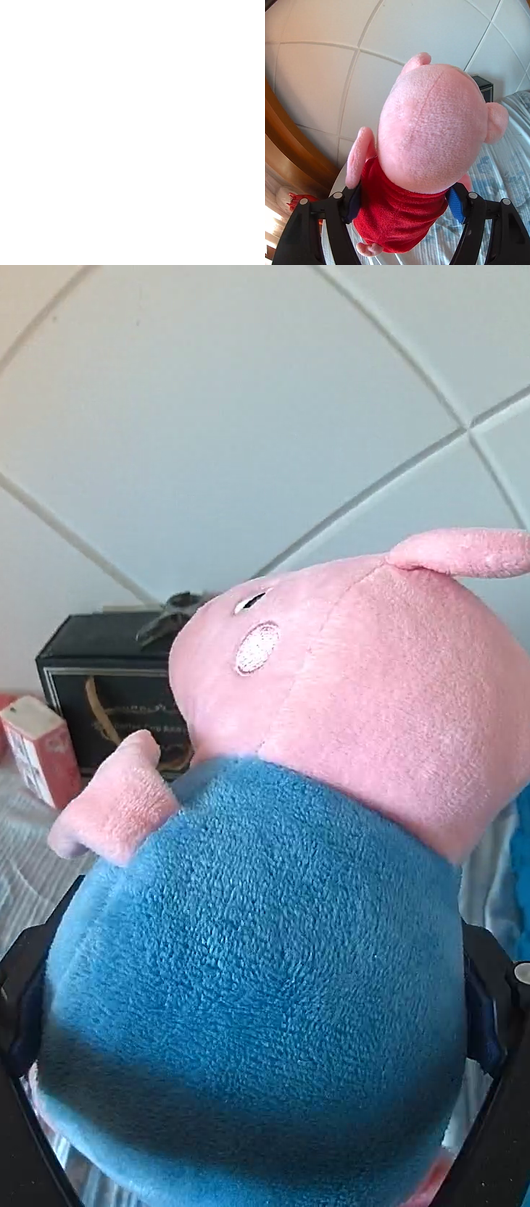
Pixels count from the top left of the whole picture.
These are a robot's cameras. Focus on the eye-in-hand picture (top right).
### what is distance of the red dress located at (399, 217) to the camera
Around 2.9 inches

### what is distance of the point at (496, 211) to the camera
Around 2.0 inches

### what is distance of the point at (483, 159) to the camera
Around 14.5 inches

### what is distance of the point at (343, 70) to the camera
Around 17.0 inches

### what is distance of the point at (496, 140) to the camera
Around 2.7 inches

### what is distance of the point at (485, 59) to the camera
Around 16.7 inches

### State how much farther from the camera the point at (322, 136) is than the point at (397, 30).
Around 9.6 inches

### Kindly provide the distance between the red dress located at (399, 217) and the point at (343, 70).
Around 20.5 inches

